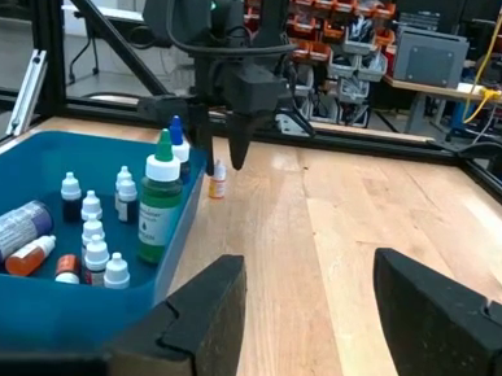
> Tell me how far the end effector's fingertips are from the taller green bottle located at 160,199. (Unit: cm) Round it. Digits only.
26
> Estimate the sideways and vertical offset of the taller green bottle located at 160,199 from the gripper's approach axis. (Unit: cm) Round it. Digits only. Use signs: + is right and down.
[-10, 7]
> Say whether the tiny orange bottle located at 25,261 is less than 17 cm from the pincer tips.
No.
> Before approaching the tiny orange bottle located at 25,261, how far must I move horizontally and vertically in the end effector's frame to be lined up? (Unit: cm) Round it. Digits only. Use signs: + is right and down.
[-20, 11]
